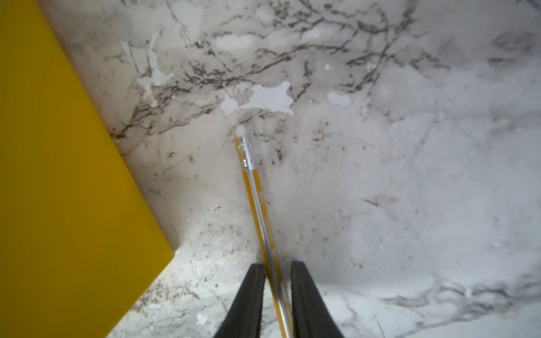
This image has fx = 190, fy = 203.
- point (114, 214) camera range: 8 cm
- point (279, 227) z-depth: 9 cm
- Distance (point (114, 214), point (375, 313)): 13 cm
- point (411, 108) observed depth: 8 cm
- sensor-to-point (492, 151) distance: 8 cm
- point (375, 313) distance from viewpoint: 10 cm
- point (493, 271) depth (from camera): 9 cm
